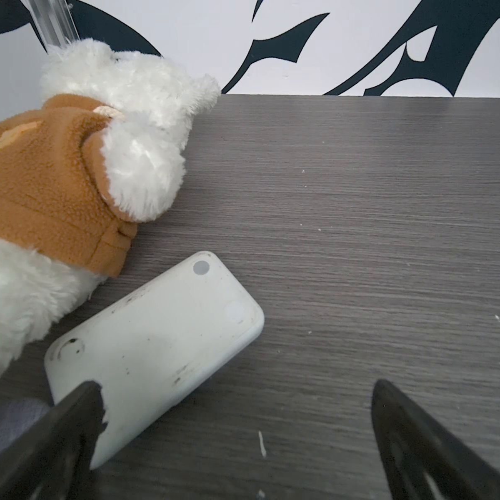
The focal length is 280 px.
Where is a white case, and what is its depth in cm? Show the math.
Location: (153, 344)
Edge pixels: (110, 305), (184, 397)
Size in pixels = sqrt((184 - 110)^2 + (397 - 305)^2) = 118 px
Actual size: about 6.4 cm
Distance from the camera = focal length * actual size / size in pixels = 280 * 6.4 / 118 = 15.2 cm
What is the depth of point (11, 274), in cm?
12.2
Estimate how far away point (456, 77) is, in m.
0.368
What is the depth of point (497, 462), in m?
0.129
